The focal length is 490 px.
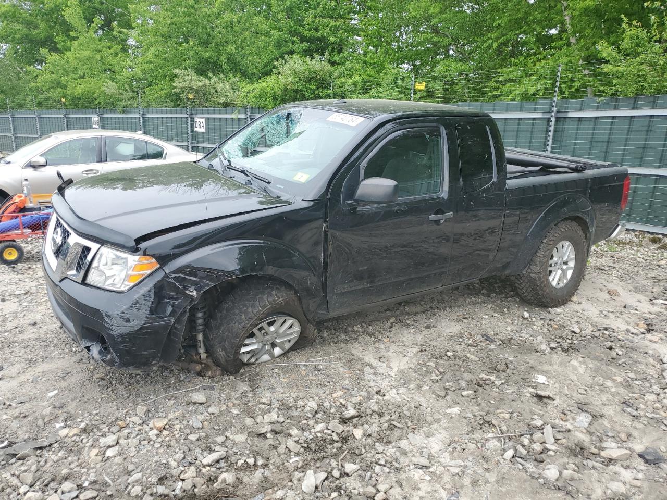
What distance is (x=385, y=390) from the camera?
3459 mm

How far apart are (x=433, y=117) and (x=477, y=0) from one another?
15204 millimetres

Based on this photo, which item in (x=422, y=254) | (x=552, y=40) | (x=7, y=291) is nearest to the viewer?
(x=422, y=254)

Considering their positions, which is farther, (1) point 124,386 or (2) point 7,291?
(2) point 7,291

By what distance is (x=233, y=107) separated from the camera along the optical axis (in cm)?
1554

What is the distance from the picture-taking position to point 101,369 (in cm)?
348

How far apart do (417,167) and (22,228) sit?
4.97 m

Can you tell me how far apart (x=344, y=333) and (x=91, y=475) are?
2.20m

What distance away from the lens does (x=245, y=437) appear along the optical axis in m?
2.91

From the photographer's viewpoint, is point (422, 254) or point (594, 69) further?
point (594, 69)

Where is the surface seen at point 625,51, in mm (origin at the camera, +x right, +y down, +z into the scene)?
(6041, -4108, 10211)

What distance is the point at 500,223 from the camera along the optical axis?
4.30 m

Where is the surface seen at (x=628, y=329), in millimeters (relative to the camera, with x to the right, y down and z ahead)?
(2766, 746, 4625)

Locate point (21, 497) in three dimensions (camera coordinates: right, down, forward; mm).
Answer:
(-1520, 1208, 2402)

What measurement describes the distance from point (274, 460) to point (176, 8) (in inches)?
829

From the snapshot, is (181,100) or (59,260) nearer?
(59,260)

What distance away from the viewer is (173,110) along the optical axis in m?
16.3

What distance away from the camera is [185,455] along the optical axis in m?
2.73

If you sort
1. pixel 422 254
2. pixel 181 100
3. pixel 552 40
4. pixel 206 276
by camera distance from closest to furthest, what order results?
1. pixel 206 276
2. pixel 422 254
3. pixel 552 40
4. pixel 181 100

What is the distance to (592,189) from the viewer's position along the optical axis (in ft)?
16.2

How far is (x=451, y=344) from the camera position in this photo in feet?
13.8

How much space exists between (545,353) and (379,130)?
2321mm

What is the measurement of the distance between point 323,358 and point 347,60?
1767 centimetres
